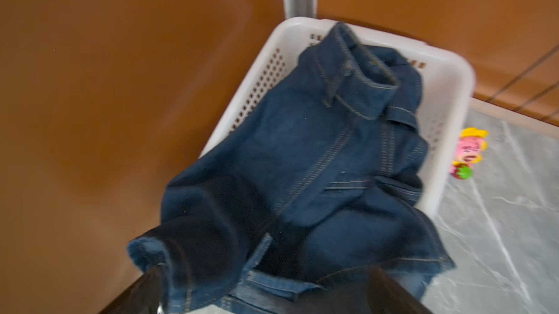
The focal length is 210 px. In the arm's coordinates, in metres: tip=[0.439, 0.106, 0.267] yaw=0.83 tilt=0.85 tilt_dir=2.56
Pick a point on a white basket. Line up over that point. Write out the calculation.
White basket: pixel (447, 73)
Spot straight below the gripper: (288, 258)
Offset right in the picture ~ 0.209 m
Offset up in the picture ~ 0.200 m
Picture right, in the arm's axes = (cos(yaw), sin(yaw)) = (cos(0.83), sin(0.83)) = (0.675, 0.738)
Picture up, in the arm's axes = (-sin(yaw), cos(yaw)) = (-0.738, 0.675)
Move = offset right * picture right + offset up * picture up = 0.209 * (0.675, 0.738) + 0.200 * (-0.738, 0.675) = (-0.007, 0.289) m
New position = tip + move = (0.439, 0.106) + (-0.007, 0.289) = (0.432, 0.395) m
Length of the move = sqrt((-0.007)**2 + 0.289**2) = 0.289 m
Lined up before the move (within 0.02 m)? 0.289 >= 0.02, so no
